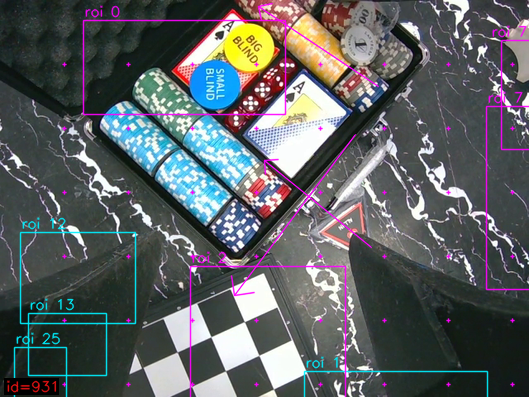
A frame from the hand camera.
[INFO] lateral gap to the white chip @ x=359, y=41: 10 centimetres to the right
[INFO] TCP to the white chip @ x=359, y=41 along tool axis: 23 centimetres
